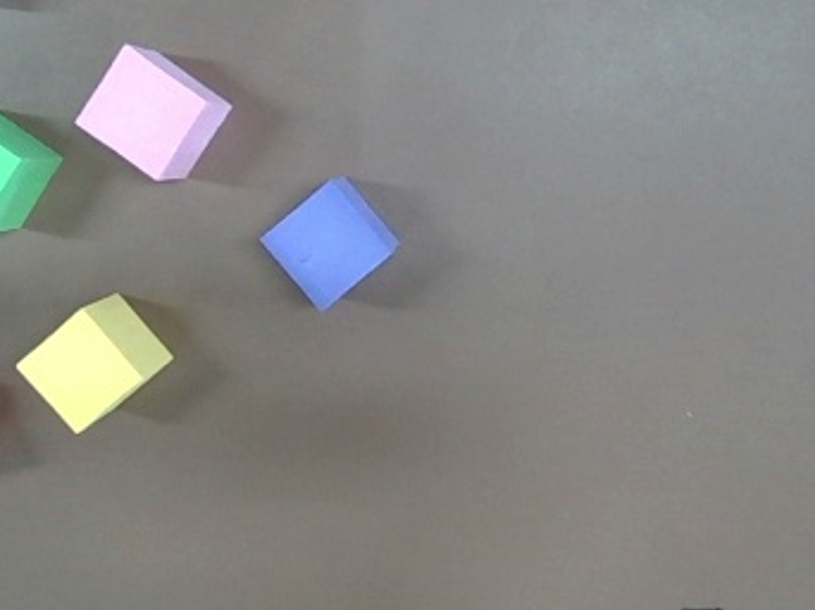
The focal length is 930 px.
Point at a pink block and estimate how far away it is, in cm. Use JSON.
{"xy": [148, 110], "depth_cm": 56.7}
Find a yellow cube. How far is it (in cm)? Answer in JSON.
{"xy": [86, 370], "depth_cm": 59.1}
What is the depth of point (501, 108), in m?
0.621
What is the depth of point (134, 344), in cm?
61.2
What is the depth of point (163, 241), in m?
0.640
